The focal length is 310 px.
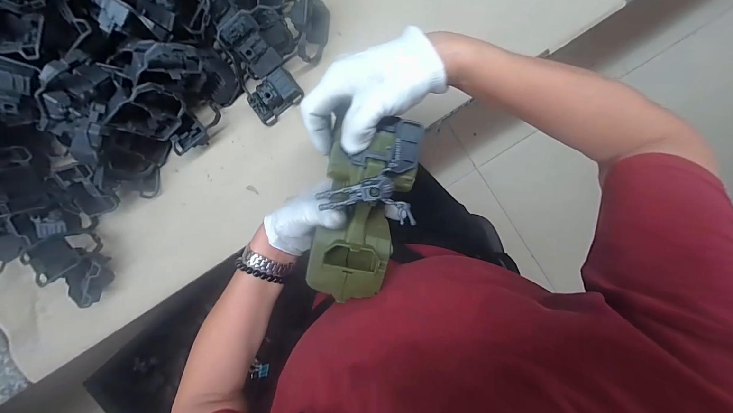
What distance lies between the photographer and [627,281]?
0.220 m

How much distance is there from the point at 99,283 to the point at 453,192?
946 millimetres

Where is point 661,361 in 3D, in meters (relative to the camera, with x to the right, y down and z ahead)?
(0.156, 0.082, 0.166)

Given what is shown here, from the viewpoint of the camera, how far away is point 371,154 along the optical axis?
0.892ft

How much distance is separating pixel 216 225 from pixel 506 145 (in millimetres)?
979

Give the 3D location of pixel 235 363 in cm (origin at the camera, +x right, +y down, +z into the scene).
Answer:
(-14.6, 17.6, 35.2)

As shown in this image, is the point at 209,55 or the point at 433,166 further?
the point at 433,166

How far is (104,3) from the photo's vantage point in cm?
30.7

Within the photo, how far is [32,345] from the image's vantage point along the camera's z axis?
17.97 inches

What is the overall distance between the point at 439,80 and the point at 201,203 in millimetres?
360

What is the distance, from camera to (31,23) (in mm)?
321

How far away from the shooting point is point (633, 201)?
0.844ft

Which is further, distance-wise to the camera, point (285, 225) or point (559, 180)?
point (559, 180)

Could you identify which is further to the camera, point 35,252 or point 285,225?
point 35,252

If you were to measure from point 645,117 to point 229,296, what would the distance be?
1.440 feet

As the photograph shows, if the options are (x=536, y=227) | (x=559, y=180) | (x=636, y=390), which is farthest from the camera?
(x=536, y=227)

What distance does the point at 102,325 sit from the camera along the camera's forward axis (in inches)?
17.50

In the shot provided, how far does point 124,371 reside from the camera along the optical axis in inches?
36.01

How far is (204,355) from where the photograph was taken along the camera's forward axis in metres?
0.349

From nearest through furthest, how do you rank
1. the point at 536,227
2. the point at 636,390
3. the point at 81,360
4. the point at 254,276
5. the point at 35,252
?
the point at 636,390, the point at 254,276, the point at 35,252, the point at 536,227, the point at 81,360

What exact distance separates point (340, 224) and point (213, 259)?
0.253m

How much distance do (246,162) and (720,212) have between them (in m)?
0.475

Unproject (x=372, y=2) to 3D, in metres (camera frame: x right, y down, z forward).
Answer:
(0.008, -0.271, 0.417)
